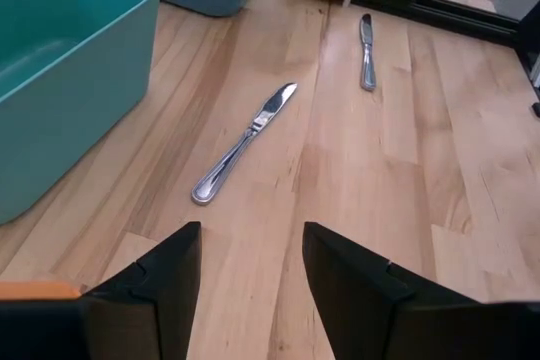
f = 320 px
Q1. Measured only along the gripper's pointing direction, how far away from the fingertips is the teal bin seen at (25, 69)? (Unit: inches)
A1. 11.0 in.

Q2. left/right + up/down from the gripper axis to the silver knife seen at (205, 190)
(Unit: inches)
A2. Left 1.1 in, down 2.0 in.

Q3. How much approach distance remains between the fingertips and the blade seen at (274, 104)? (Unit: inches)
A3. 11.4 in.

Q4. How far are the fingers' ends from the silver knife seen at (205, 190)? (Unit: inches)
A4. 7.4 in.

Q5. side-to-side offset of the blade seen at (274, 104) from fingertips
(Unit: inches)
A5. Right 1.9 in.

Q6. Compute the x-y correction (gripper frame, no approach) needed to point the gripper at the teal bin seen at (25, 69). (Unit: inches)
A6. Left 9.1 in, up 2.1 in.

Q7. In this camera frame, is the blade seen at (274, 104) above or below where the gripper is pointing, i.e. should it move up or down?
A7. Up.

